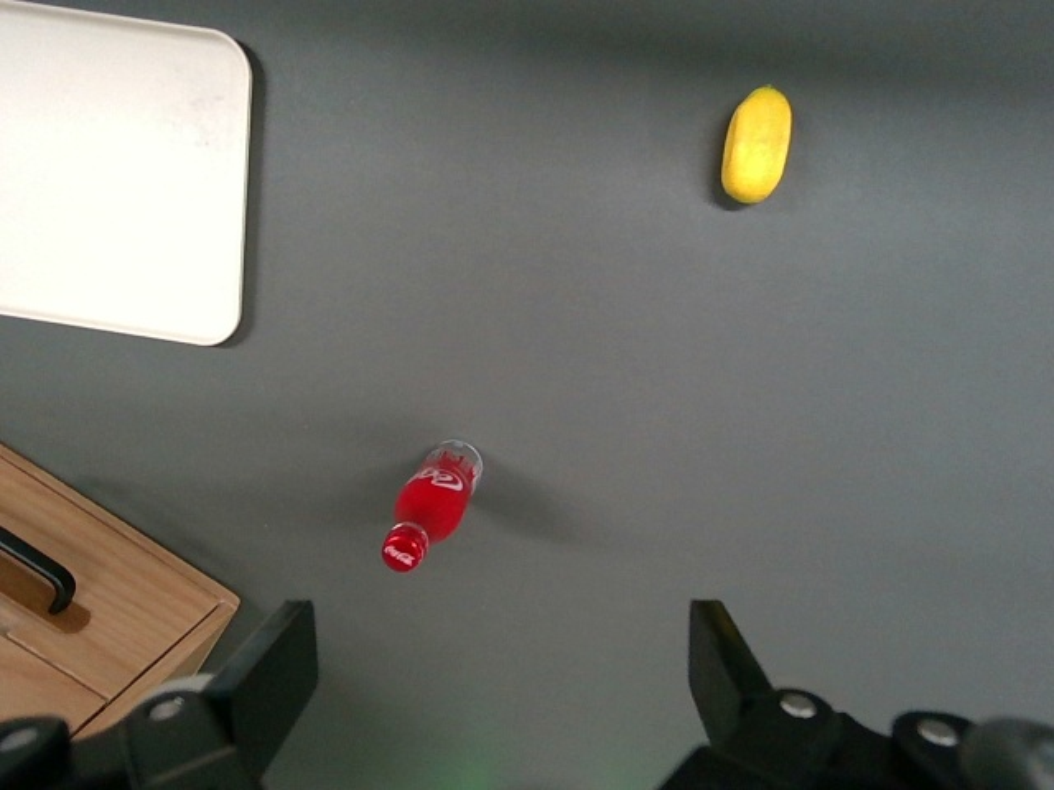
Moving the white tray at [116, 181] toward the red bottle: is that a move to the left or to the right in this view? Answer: right
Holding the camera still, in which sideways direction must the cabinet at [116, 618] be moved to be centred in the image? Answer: right
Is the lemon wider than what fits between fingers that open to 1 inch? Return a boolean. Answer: true
